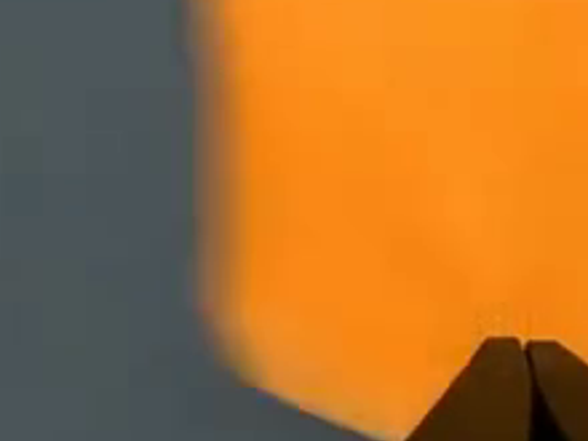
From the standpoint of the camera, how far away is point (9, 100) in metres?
0.212

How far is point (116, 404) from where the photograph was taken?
0.178 metres

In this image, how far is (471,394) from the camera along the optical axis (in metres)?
0.084

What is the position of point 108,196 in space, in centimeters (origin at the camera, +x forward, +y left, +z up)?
(19.2, 3.8, 0.5)

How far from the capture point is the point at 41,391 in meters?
0.186

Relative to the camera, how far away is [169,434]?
17.1cm

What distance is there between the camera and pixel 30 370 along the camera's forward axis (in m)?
0.189

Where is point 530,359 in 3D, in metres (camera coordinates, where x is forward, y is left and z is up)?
(0.094, -0.027, -0.016)

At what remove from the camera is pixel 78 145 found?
20.0 cm

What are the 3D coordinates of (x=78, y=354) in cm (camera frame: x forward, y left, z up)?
(18.5, 4.3, -2.7)

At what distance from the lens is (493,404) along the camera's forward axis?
0.081 m

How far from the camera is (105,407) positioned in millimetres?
179
